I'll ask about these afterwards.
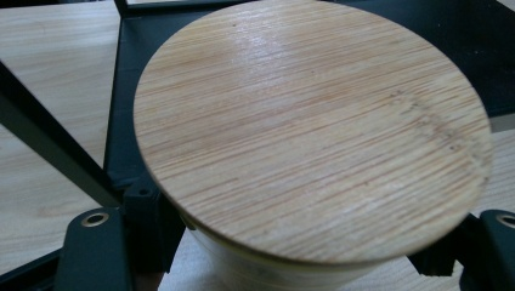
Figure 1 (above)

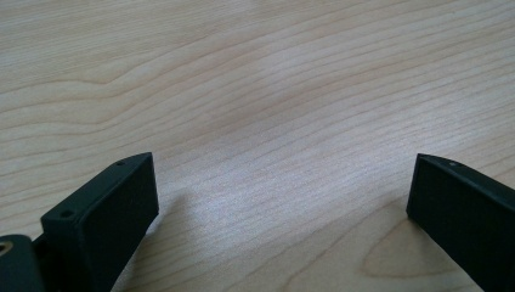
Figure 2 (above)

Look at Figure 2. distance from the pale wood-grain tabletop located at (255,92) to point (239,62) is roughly 21 mm
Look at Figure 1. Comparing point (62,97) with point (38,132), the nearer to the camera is point (38,132).
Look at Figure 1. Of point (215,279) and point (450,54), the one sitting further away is point (450,54).
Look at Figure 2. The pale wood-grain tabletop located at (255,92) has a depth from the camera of 127 mm.
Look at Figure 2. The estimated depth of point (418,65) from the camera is 128 mm.
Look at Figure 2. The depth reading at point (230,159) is 111 mm.
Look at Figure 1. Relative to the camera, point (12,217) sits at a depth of 147 mm.
